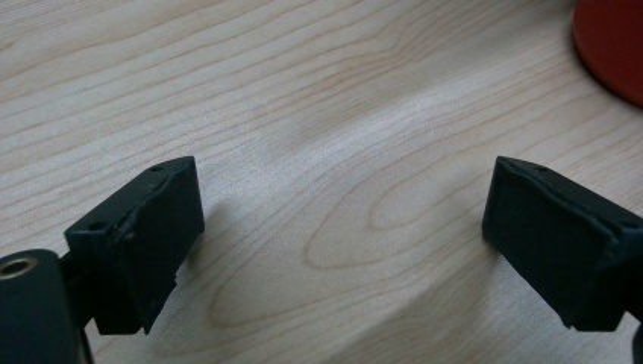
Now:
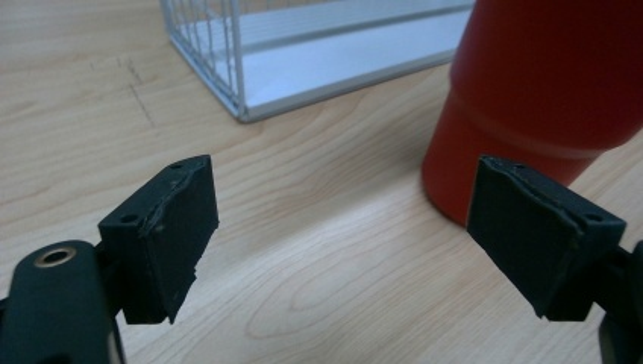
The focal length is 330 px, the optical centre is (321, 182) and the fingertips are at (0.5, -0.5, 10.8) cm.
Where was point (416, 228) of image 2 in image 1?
[560, 109]
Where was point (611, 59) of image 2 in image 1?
out of view
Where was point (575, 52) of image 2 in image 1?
out of view
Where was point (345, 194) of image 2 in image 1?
[445, 54]
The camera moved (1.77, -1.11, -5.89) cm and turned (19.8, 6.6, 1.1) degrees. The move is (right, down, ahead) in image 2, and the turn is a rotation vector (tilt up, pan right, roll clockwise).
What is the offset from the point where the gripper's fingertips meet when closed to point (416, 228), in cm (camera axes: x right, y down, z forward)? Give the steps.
In image 1: (560, 109)
Lens distortion: small
With the camera's turn undone = (560, 109) rotated by (-19.8, -6.6, -1.1) degrees = (503, 222)
Disparity in x = 503 - 416 = 87 px
Pixels from centre = 503 - 321 = 182 px
Depth = (focal length * move right - pixels from centre * move ahead) / disparity = (330 * 1.77 - 182 * (-5.89)) / 87 = (584.1 - (-1071.98)) / 87 = 1656.08 / 87 = 19.0 cm
Right of the camera = (x - centre x) * depth / focal length = (416 - 321) * 19.0 / 330 = 5.5 cm
Down from the camera = (y - centre y) * depth / focal length = (228 - 182) * 19.0 / 330 = 2.6 cm
Offset = (right, down, depth) - fingertips = (5.5, 2.6, 19.0) - (0.5, -0.5, 10.8) = (5.0, 3.1, 8.2) cm
Between the fingers? no
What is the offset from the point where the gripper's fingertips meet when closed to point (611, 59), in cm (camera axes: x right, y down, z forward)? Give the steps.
In image 1: out of view, so can't triangulate
Estimated depth ≈ 11.0 cm
Right of the camera = (x - centre x) * depth / focal length = (611 - 321) * 11.0 / 330 = 9.7 cm
Down from the camera = (y - centre y) * depth / focal length = (59 - 182) * 11.0 / 330 = -4.1 cm
Offset = (right, down, depth) - fingertips = (9.7, -4.1, 11.0) - (0.5, -0.5, 10.8) = (9.2, -3.6, 0.2) cm
Between the fingers? no
